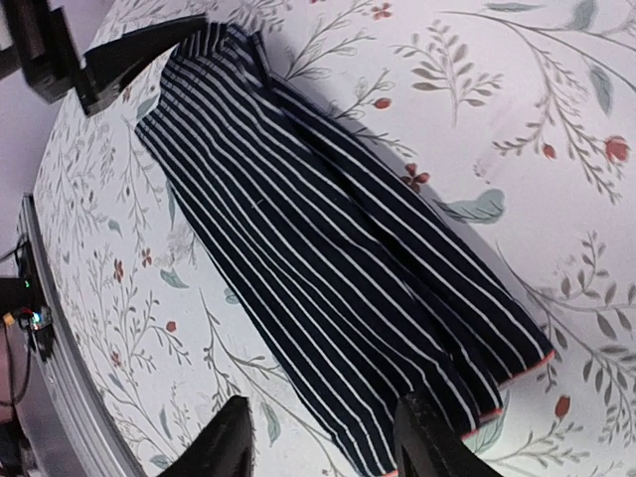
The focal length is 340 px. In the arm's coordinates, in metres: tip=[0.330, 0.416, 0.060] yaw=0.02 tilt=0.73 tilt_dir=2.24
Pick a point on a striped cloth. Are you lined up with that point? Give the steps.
Striped cloth: pixel (374, 307)
Spot straight below the gripper: (369, 376)
Gap right in the picture ≈ 0.003 m
Gap up in the picture ≈ 0.028 m
Picture right, in the arm's axes = (cos(yaw), sin(yaw)) = (cos(0.02), sin(0.02)) = (1.000, 0.020)
Picture up, in the arm's axes = (-sin(yaw), cos(yaw)) = (-0.020, 1.000)
Move = gap right × picture right + gap up × picture up = 0.003 × (1.000, 0.020) + 0.028 × (-0.020, 1.000) = (0.002, 0.028) m
Target = tip + move = (0.330, 0.416) + (0.002, 0.028) = (0.332, 0.444) m
Distance to move = √(0.002² + 0.028²) = 0.028 m
Lined up (within 0.02 m)? 0.028 ≥ 0.02, so no
